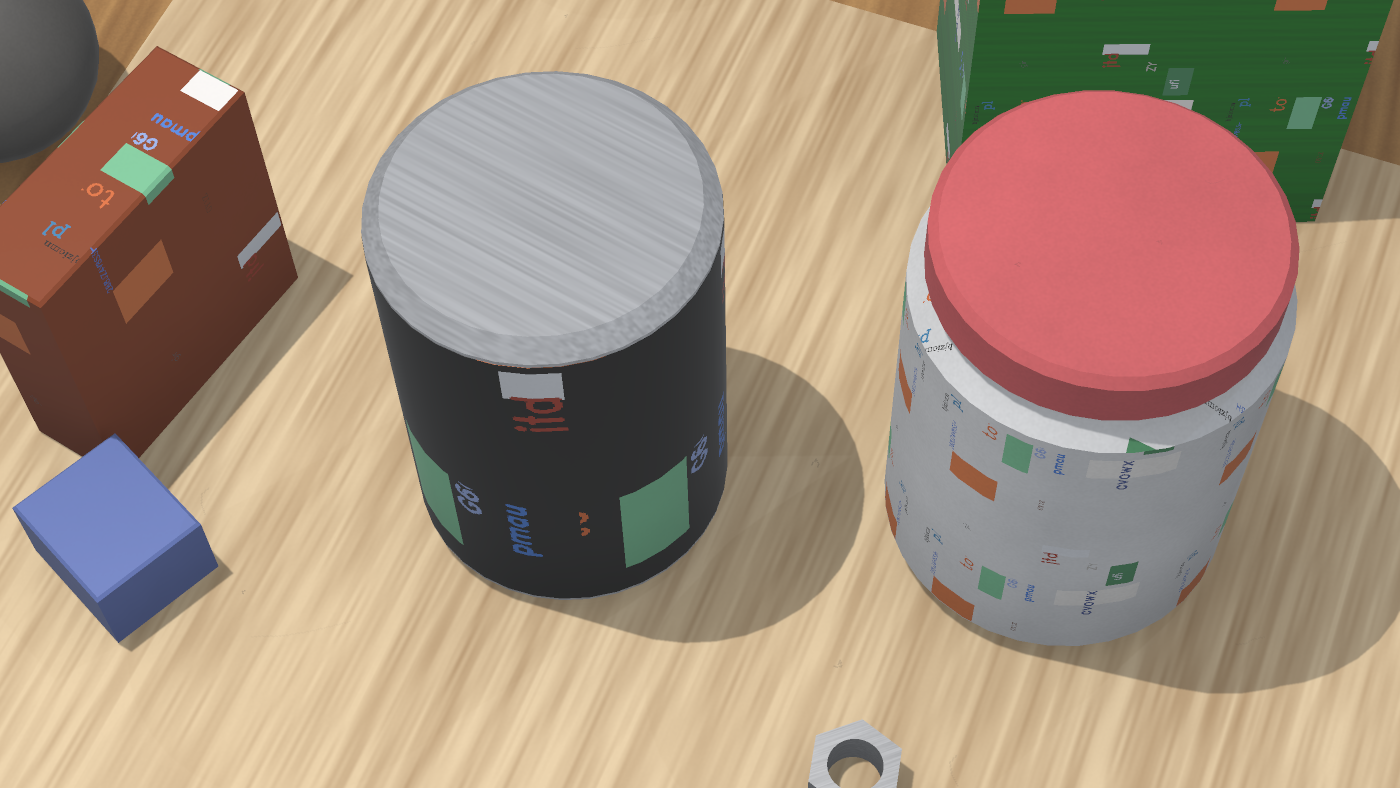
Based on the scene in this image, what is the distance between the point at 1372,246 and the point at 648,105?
0.708 ft

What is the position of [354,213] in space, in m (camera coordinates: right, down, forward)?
(-0.090, -0.047, 0.603)

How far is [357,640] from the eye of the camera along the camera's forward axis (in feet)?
1.77

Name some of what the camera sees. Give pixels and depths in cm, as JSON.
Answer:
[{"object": "jar", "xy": [1085, 363], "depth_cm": 44.1}, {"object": "box", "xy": [139, 257], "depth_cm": 52.3}]

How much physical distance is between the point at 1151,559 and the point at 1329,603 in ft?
0.22

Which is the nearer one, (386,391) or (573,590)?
(573,590)

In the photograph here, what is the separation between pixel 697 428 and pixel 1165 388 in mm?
110

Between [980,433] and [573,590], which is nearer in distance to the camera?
[980,433]

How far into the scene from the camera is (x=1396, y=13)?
634 millimetres

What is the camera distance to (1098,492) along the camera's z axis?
468 millimetres

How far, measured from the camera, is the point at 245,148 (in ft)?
1.77

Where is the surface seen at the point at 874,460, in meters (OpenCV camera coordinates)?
(0.042, 0.016, 0.562)

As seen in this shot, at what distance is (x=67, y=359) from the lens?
51.7cm

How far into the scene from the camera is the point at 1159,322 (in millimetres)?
446

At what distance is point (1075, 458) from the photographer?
458mm

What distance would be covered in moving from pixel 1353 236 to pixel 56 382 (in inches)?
12.77

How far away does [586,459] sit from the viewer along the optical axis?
0.48 m

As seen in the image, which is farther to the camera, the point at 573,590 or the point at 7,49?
the point at 7,49
